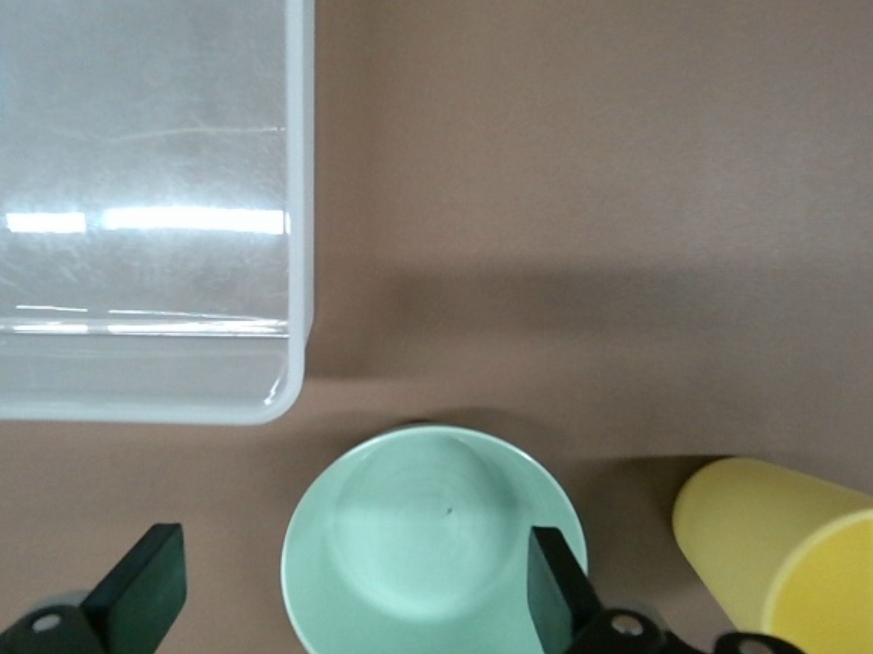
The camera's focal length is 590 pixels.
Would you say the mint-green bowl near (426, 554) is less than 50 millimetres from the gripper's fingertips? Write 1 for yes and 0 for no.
0
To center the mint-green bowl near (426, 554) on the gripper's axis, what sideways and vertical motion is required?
right: 26 millimetres / down: 47 millimetres
